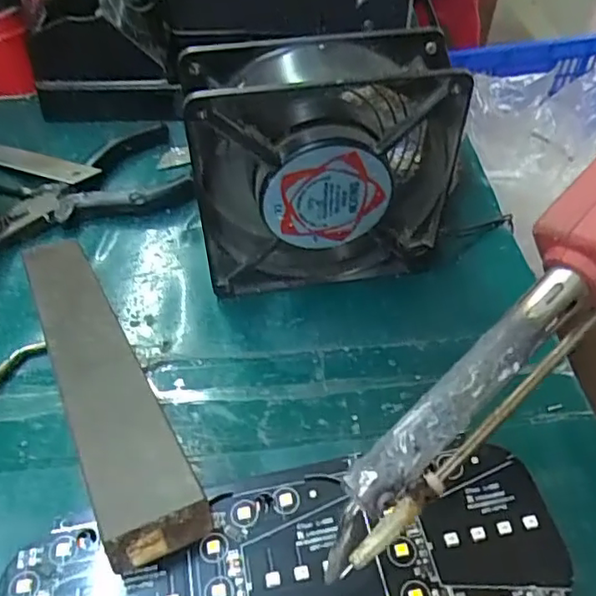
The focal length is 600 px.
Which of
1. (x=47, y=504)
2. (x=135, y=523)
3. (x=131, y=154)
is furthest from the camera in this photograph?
(x=131, y=154)

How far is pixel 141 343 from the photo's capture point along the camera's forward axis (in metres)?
0.303

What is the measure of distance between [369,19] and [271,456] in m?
0.355

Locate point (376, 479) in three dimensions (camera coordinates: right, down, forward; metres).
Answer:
(0.019, 0.044, 0.147)

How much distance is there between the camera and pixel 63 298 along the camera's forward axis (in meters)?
0.273

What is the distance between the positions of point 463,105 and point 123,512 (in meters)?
0.205

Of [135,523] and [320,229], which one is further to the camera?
[320,229]

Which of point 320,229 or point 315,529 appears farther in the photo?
point 320,229

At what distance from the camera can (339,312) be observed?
0.317m

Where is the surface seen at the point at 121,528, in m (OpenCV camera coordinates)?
(-0.048, 0.062, 0.162)

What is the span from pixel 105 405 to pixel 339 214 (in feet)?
0.465

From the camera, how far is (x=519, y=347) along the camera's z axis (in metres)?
0.153

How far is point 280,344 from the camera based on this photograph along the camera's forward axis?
304mm

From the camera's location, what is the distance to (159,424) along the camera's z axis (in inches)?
7.85

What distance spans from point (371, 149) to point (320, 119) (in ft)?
0.087

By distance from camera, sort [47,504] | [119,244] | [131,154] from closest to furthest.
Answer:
[47,504], [119,244], [131,154]

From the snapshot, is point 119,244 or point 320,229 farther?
point 119,244

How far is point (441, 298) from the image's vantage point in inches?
12.86

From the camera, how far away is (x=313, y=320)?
0.311m

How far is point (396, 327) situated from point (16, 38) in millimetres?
318

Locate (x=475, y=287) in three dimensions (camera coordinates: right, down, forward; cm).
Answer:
(9.8, -0.6, 33.3)

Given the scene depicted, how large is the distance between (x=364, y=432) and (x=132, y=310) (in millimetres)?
137

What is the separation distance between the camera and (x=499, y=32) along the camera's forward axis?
89.36 inches
